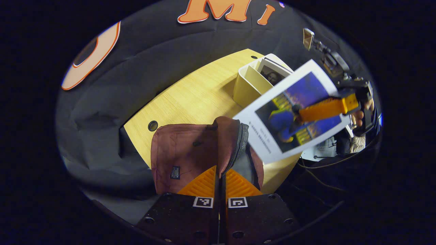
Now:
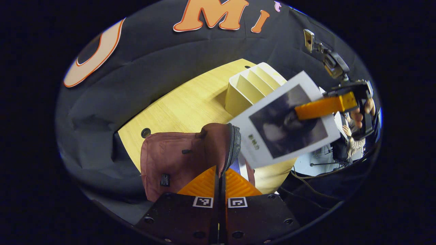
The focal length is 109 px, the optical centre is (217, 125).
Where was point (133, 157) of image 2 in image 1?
[140, 151]
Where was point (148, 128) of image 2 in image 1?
[154, 120]
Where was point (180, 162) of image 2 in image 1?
[191, 155]
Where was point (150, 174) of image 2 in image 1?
[160, 167]
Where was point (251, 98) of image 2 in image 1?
[260, 88]
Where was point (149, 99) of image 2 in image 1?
[155, 91]
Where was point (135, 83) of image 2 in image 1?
[139, 77]
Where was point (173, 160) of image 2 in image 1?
[184, 152]
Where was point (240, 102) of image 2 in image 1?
[248, 93]
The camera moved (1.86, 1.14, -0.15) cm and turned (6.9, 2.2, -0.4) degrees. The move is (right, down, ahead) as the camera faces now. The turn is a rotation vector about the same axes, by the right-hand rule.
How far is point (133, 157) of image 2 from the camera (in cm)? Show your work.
Same point in image 1: (140, 151)
Lens distortion: too large to triangulate
Depth: about 35.3 cm
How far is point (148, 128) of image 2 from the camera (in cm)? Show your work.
Same point in image 1: (154, 120)
Lens distortion: too large to triangulate
Depth: about 43.0 cm
